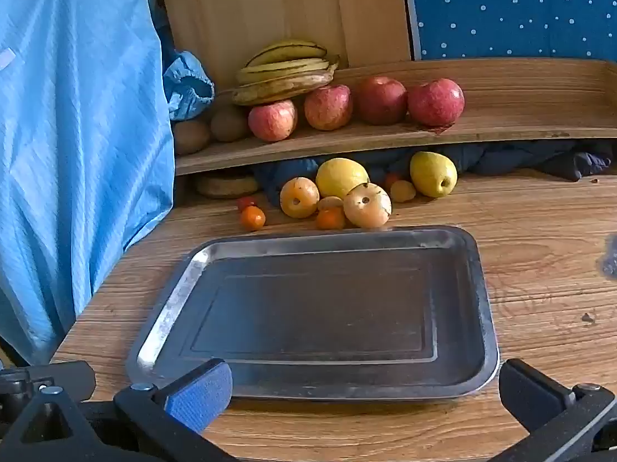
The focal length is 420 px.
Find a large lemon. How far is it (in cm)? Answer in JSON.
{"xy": [340, 174], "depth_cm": 46.9}
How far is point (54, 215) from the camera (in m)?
0.385
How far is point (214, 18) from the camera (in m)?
0.499
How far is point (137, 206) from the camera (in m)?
0.480
